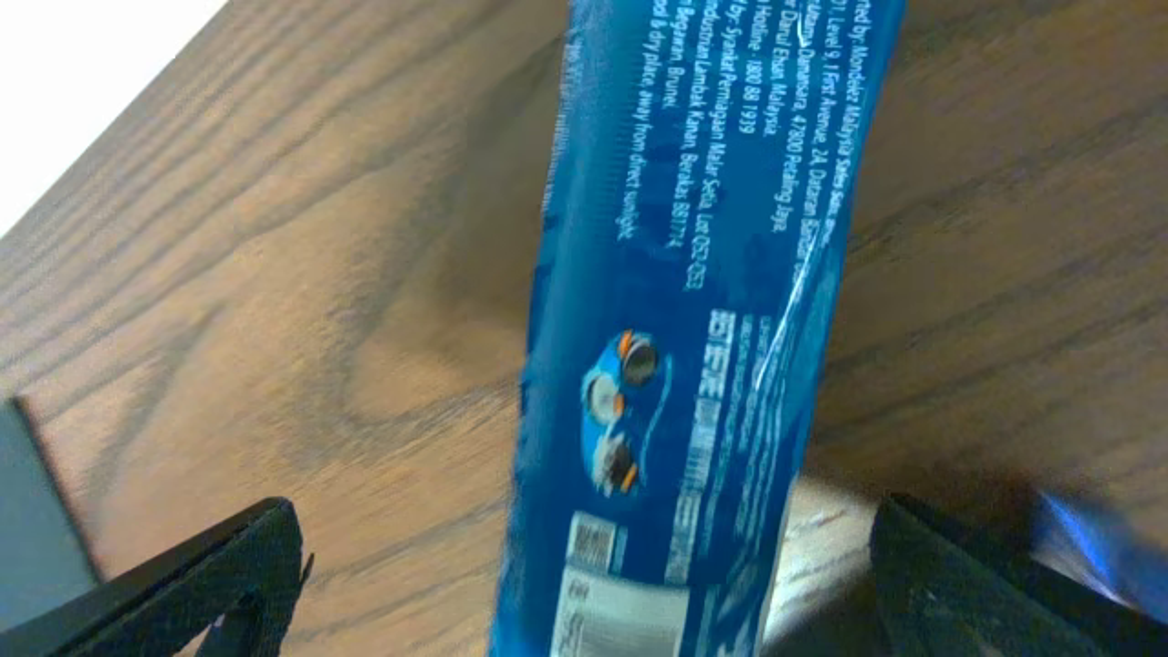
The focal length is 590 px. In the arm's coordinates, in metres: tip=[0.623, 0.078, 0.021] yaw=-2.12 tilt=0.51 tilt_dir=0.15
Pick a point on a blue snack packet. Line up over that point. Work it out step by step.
Blue snack packet: pixel (719, 90)
Spot straight below the gripper: (577, 543)
Gap right in the image ~ 0.023 m
Gap up in the image ~ 0.064 m
Image right, in the arm's axes = (cos(yaw), sin(yaw)) = (cos(-2.12), sin(-2.12)) = (-0.522, -0.853)
Image up, in the arm's axes = (-sin(yaw), cos(yaw)) = (0.853, -0.522)
Move = gap right * image right + gap up * image up = 0.023 * (-0.522, -0.853) + 0.064 * (0.853, -0.522) = (0.043, -0.053) m
Target = tip + move = (0.623, 0.078) + (0.043, -0.053) = (0.666, 0.025) m
Length of the move = sqrt(0.043**2 + (-0.053)**2) = 0.068 m
Already lined up (within 0.02 m)? 0.068 >= 0.02, so no
